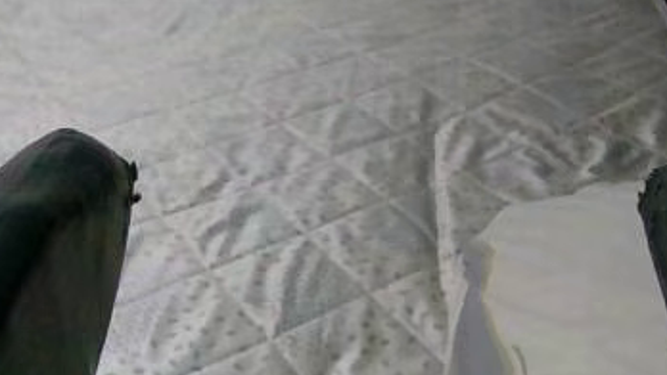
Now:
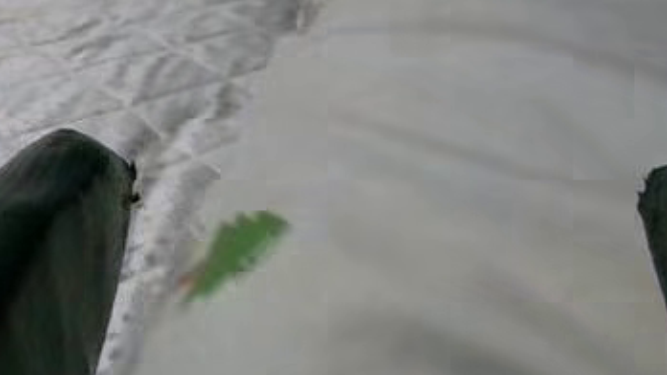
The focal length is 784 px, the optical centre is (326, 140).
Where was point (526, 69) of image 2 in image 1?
out of view
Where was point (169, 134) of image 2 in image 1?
out of view
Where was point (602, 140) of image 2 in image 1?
out of view
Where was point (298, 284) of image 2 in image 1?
out of view
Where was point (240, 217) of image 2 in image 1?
out of view
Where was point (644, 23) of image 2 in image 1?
out of view
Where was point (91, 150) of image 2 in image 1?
on the gripper
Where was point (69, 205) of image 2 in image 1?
on the gripper
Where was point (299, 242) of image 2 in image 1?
out of view
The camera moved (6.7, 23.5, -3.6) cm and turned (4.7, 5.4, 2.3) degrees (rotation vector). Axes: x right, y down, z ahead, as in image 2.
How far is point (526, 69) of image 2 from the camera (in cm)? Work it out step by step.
Match in image 1: out of view, so can't triangulate
Estimated depth ≈ 24.9 cm
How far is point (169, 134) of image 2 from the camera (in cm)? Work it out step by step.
Match in image 1: out of view, so can't triangulate
Estimated depth ≈ 58.9 cm
